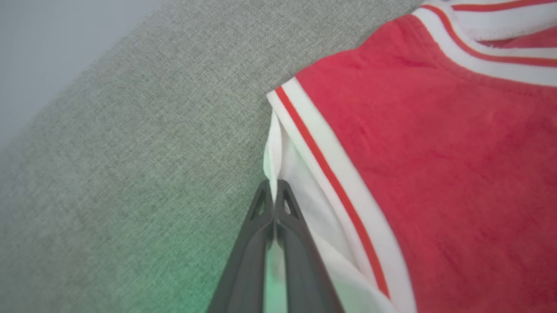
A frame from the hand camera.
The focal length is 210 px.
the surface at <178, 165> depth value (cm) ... 11
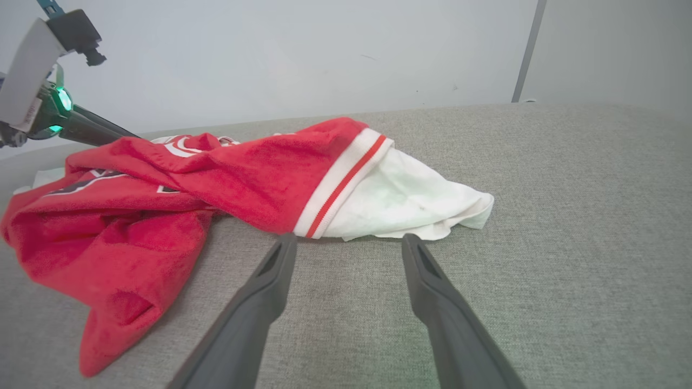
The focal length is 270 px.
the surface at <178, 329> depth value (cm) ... 15
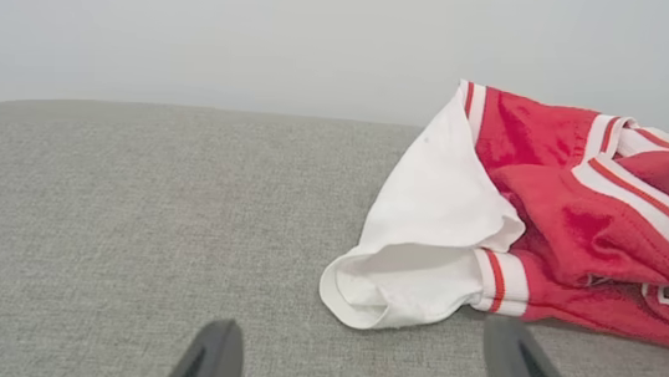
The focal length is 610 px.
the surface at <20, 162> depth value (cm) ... 38
